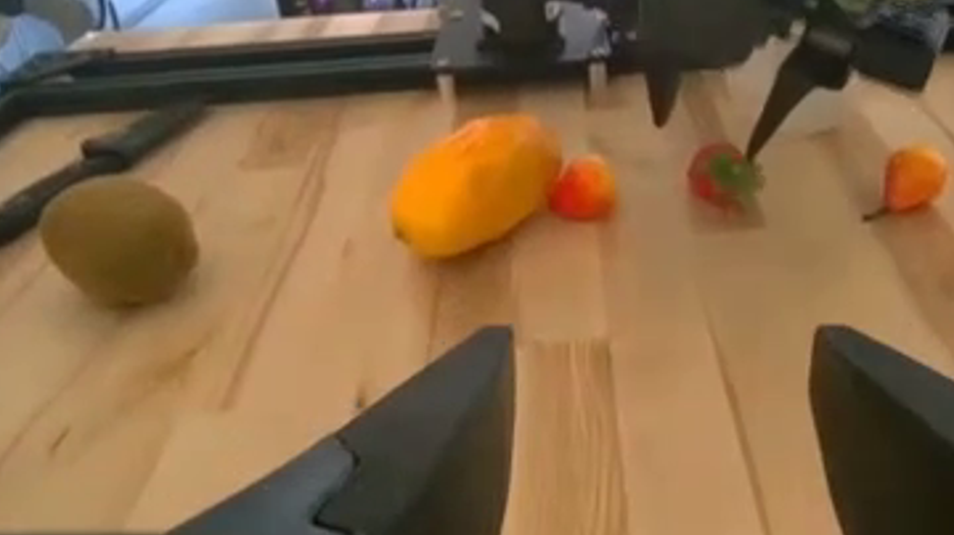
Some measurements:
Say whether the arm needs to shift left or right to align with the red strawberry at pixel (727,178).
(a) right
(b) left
(a)
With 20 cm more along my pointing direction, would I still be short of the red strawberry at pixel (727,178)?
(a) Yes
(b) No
(a)
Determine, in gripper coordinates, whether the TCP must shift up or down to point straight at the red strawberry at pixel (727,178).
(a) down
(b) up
(a)
